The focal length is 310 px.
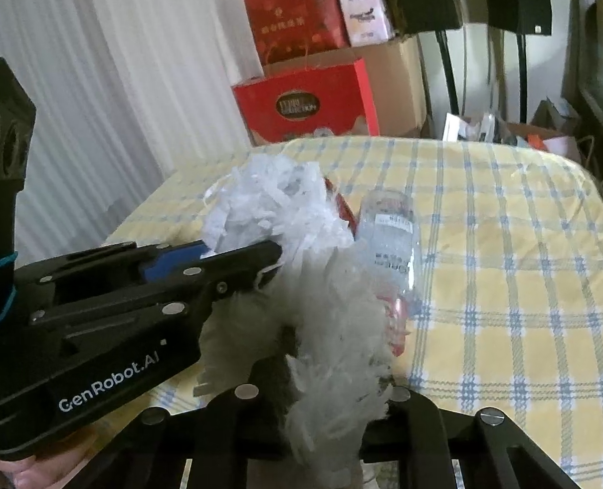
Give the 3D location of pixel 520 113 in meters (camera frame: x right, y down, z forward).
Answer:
(0.665, -0.412, 0.709)

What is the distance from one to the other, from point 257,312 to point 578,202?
278 mm

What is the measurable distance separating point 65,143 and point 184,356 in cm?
60.3

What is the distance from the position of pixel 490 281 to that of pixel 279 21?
0.737 m

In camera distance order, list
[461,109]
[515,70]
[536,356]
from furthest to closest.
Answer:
[461,109]
[515,70]
[536,356]

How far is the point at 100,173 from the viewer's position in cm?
52.5

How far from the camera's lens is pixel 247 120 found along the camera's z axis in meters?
0.756

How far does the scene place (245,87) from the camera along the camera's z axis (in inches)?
27.09

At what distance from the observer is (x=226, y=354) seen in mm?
118

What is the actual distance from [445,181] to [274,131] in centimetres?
57.6

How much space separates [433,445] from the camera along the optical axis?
0.174 ft

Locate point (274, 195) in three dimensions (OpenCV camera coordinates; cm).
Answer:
(-1.3, -2.3, 14.2)

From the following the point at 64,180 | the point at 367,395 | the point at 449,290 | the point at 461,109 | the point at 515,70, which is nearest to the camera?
the point at 367,395

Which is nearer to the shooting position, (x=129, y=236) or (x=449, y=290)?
(x=449, y=290)

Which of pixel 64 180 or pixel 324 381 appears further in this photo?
pixel 64 180

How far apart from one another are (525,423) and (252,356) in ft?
0.445

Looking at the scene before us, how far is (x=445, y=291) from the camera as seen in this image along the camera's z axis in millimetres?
178

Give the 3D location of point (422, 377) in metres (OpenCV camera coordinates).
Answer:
(0.063, 0.070, 0.143)

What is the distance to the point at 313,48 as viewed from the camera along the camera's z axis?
63.1cm

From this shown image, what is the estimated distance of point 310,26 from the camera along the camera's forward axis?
0.594 metres

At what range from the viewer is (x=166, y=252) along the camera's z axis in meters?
0.138

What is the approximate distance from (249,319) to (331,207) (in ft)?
0.206

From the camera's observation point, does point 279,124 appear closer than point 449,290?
No
